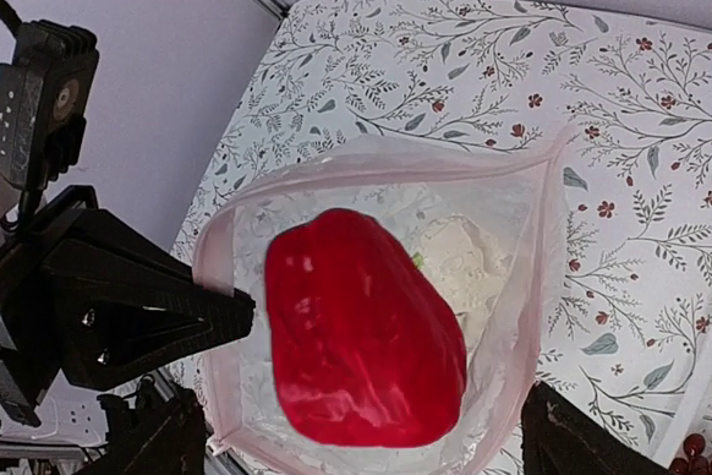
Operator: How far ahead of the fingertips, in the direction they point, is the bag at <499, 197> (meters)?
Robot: Approximately 0.302 m.
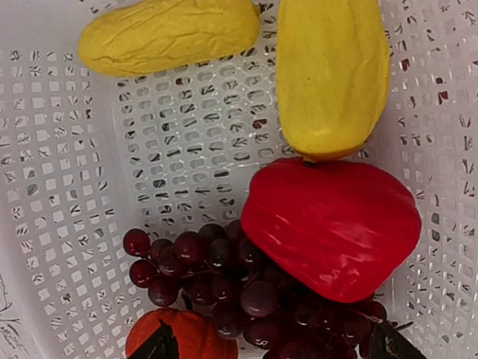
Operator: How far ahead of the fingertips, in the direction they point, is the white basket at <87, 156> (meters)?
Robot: Approximately 0.124 m.
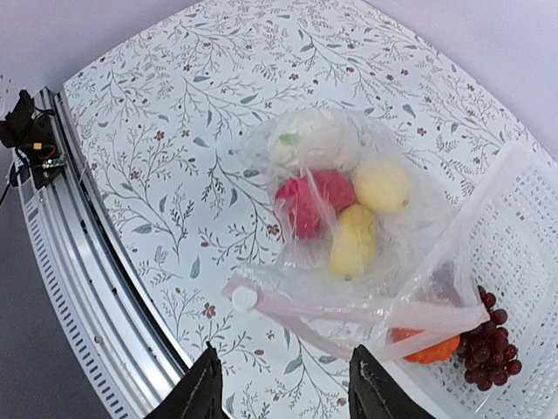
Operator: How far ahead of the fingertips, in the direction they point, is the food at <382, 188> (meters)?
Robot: Approximately 0.234 m.
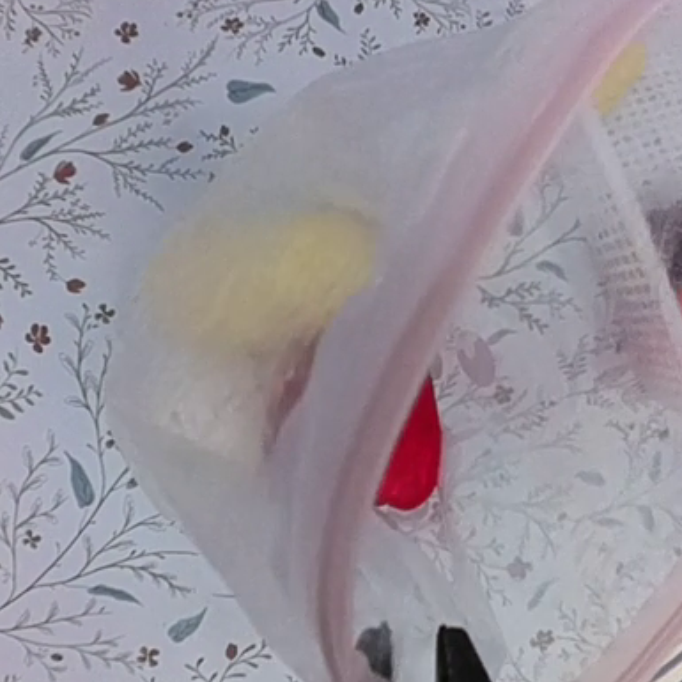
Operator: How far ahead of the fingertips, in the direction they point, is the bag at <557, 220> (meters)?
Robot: Approximately 0.354 m.
